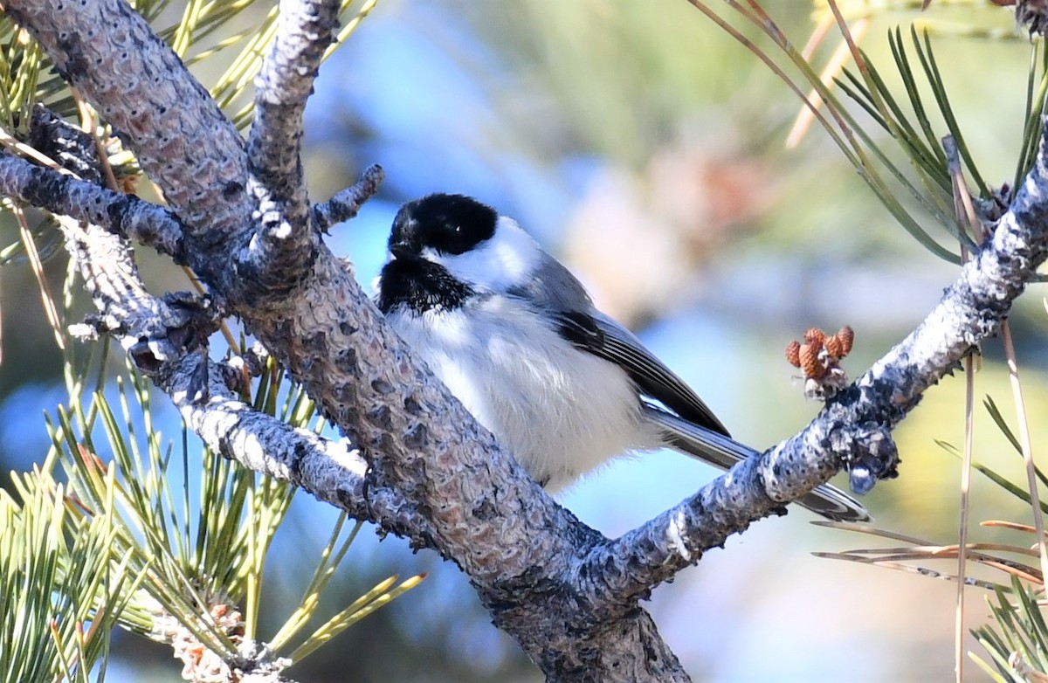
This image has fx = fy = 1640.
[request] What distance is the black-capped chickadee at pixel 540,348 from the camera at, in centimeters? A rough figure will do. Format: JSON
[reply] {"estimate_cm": 35}
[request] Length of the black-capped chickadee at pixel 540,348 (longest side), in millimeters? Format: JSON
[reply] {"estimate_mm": 120}
